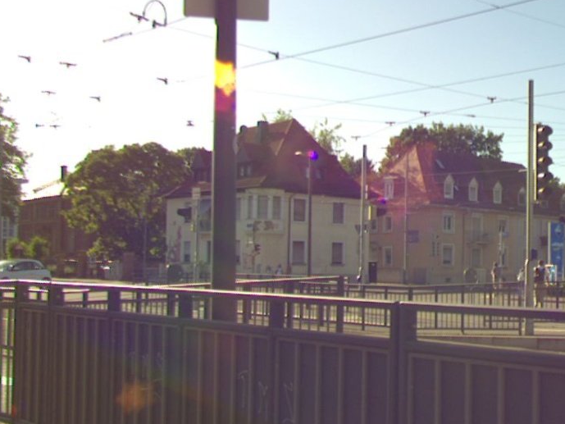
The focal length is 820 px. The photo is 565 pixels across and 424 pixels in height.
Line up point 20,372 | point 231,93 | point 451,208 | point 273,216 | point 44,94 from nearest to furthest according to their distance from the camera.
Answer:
point 231,93 → point 20,372 → point 44,94 → point 273,216 → point 451,208

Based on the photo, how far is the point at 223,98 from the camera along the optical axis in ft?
12.8

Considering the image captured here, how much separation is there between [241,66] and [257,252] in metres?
60.6

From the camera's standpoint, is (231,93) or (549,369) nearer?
(231,93)

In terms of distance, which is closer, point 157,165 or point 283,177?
point 283,177

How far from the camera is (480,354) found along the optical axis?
1310 cm

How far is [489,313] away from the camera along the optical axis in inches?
576

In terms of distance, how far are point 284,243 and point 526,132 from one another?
2037 inches

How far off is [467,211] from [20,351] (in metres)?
69.0

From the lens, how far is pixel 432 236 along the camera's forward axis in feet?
249

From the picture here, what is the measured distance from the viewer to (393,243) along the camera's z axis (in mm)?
79214

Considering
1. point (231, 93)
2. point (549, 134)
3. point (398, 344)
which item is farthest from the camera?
point (398, 344)

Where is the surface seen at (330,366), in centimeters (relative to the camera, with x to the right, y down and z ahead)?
(71, 216, 1184)

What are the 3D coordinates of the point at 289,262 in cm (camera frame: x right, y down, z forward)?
(70, 384, 6590)

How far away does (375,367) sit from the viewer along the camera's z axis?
37.2ft

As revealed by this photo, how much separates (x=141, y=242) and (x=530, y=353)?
68.5 metres

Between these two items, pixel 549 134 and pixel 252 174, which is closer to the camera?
pixel 549 134

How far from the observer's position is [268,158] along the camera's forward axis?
68.5 m

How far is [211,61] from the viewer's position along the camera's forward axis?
12.8 feet

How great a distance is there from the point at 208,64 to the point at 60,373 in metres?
7.17

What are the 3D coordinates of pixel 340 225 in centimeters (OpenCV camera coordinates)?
(505, 115, 6941)

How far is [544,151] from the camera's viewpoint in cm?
1396

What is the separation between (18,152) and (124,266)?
13.0m
